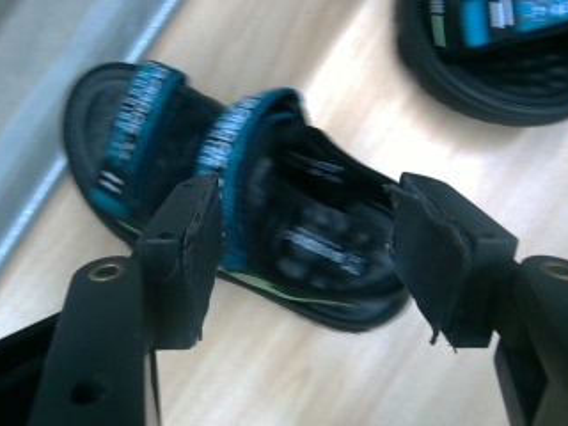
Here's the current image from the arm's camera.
The point at (325, 325) and the blue instep strap at (238, 149) sit about 4 inches from each other.
The point at (465, 334) lies at roughly 3 inches from the camera.
In this image, the blue instep strap at (238, 149) is behind the point at (176, 339) by roughly 3 inches.
